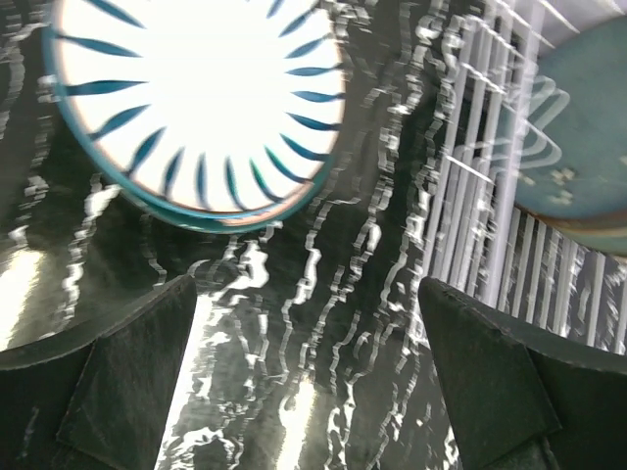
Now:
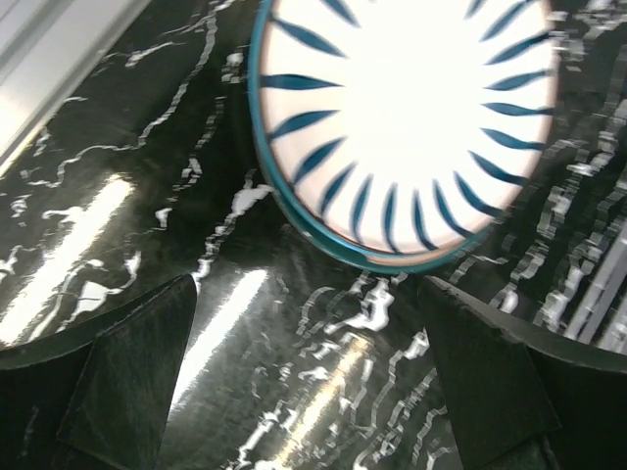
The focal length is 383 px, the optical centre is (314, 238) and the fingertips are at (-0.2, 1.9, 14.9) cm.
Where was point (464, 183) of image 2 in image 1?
[291, 141]
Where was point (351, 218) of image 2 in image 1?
[196, 192]
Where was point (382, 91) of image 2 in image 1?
[187, 80]
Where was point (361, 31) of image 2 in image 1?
[148, 32]
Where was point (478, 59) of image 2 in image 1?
[270, 33]
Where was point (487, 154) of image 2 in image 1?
[303, 111]
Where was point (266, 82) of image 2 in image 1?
[74, 91]
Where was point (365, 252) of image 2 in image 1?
[219, 217]
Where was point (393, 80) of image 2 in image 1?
[194, 68]
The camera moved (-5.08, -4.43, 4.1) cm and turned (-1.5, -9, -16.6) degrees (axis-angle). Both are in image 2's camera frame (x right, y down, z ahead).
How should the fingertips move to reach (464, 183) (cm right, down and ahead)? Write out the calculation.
In image 1: (291, 141)
Lens distortion: small
Without the rotation = (291, 141) rotated by (1.5, 9, 16.6) degrees = (381, 136)
Shift in x = 381 - 464 = -83 px
Pixels from centre = 381 - 314 = 67 px
Depth = (focal length * move right - pixels from centre * move ahead) / shift = (383 * (-5.08) - 67 * 4.1) / (-83) = (-1945.64 - 274.7) / (-83) = -2220.34 / (-83) = 26.8 cm
Right of the camera = (x - centre x) * depth / focal length = (464 - 314) * 26.8 / 383 = 10.5 cm
Down from the camera = (y - centre y) * depth / focal length = (183 - 238) * 26.8 / 383 = -3.8 cm
From the fingertips = (right, down, depth) - fingertips = (10.5, -3.8, 26.8) - (-0.2, 1.9, 14.9) = (10.7, -5.7, 11.9) cm
Between the fingers? no
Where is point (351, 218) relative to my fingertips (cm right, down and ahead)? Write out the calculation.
In image 1: (196, 192)
Lens distortion: small
Without the rotation = (196, 192) rotated by (1.5, 9, 16.6) degrees = (277, 161)
Shift in x = 277 - 351 = -74 px
Pixels from centre = 277 - 314 = -37 px
Depth = (focal length * move right - pixels from centre * move ahead) / shift = (383 * (-5.08) - (-37) * 4.1) / (-74) = (-1945.64 - (-151.7)) / (-74) = -1793.94 / (-74) = 24.2 cm
Right of the camera = (x - centre x) * depth / focal length = (351 - 314) * 24.2 / 383 = 2.3 cm
Down from the camera = (y - centre y) * depth / focal length = (218 - 238) * 24.2 / 383 = -1.3 cm
From the fingertips = (right, down, depth) - fingertips = (2.3, -1.3, 24.2) - (-0.2, 1.9, 14.9) = (2.5, -3.2, 9.3) cm
Between the fingers? no
